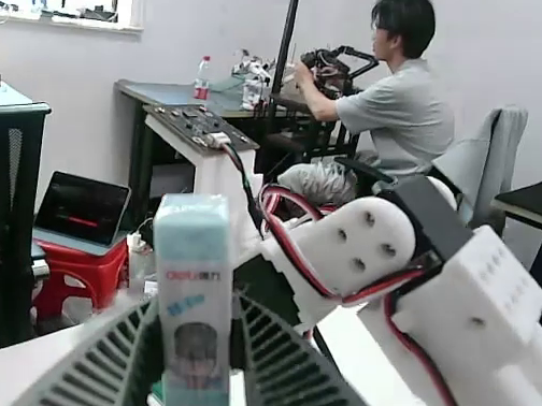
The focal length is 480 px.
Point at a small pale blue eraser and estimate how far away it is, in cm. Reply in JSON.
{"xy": [195, 308], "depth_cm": 12.0}
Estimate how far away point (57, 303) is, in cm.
135.0
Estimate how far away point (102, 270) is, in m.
1.28
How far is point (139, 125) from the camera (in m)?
2.21
